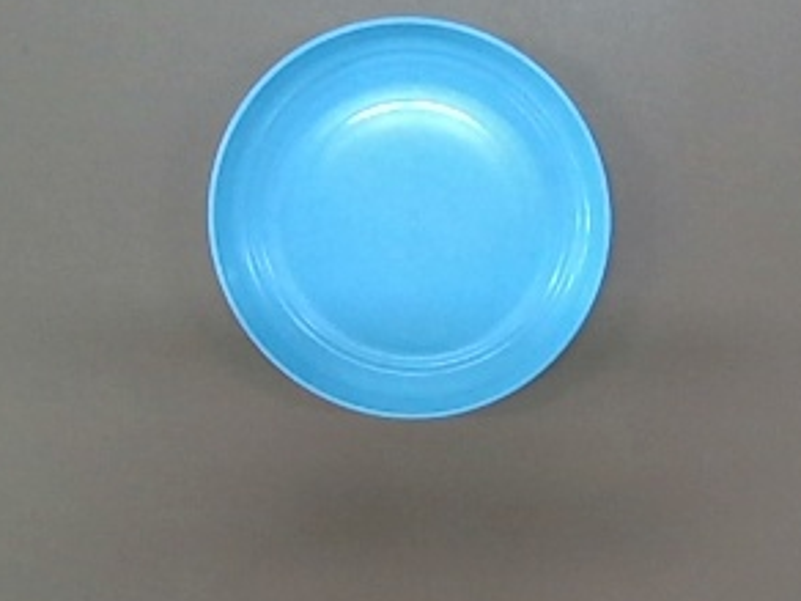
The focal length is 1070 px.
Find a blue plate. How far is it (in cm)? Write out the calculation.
Pixel: (410, 182)
Edges: (212, 218), (610, 218)
Apparent size = 610 - 212 = 398 px
Real size ~ 19.6 cm
Depth = focal length * real size / apparent size = 1070 * 19.6 / 398 = 52.7 cm
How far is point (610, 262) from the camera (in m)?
0.557
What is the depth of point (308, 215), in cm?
53.8
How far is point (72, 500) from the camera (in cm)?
58.3
